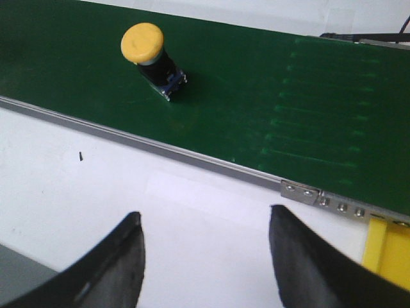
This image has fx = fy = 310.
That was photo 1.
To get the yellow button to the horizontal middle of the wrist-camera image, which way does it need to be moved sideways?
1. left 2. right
2
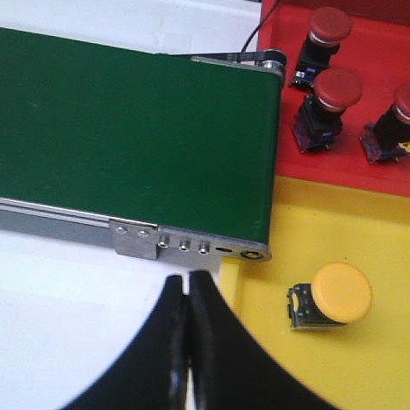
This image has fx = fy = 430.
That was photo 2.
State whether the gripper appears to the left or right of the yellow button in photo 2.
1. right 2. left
2
